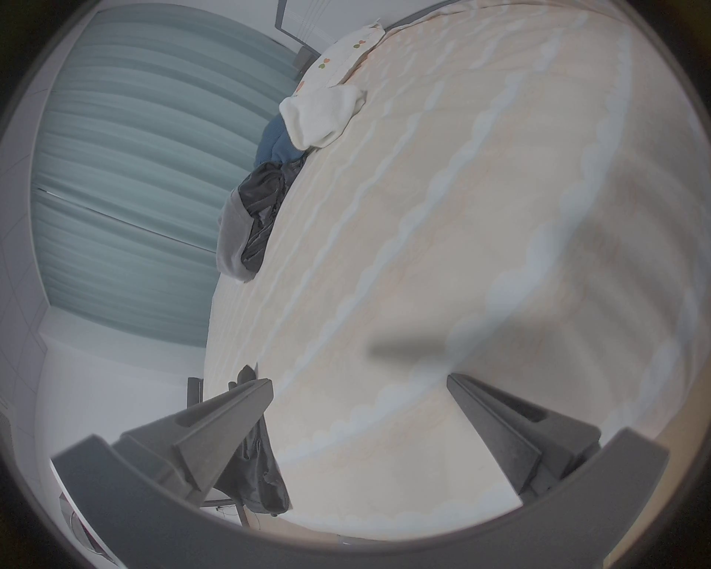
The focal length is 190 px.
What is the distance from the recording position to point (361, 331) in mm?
134

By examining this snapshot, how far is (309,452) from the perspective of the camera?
13.9 centimetres

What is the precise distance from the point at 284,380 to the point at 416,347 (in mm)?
170

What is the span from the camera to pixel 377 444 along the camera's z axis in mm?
99

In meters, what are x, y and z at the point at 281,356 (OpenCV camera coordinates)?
(-0.089, 0.086, 0.216)

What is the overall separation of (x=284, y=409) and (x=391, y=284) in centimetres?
18.4

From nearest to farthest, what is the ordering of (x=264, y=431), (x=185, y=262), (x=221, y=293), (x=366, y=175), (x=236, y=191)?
(x=366, y=175) → (x=264, y=431) → (x=236, y=191) → (x=221, y=293) → (x=185, y=262)

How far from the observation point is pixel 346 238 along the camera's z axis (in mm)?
176

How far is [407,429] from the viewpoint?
90 mm

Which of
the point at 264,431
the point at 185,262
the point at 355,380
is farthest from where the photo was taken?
the point at 185,262

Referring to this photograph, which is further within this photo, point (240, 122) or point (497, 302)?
point (240, 122)

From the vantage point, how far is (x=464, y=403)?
2.74 inches

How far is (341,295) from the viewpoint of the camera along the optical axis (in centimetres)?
16.1

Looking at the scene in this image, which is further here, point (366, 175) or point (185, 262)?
point (185, 262)

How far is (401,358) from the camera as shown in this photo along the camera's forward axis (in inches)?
4.17

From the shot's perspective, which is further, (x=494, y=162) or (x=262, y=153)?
(x=262, y=153)

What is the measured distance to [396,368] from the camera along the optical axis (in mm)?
106

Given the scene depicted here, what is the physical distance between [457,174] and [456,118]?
0.208ft

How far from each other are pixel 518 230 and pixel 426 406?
101mm

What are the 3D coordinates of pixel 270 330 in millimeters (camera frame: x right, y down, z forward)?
(-122, 66, 260)

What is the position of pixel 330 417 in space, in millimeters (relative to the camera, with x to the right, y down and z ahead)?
(-20, 104, 133)

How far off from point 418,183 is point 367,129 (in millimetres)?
153

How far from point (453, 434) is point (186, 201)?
73.36 inches
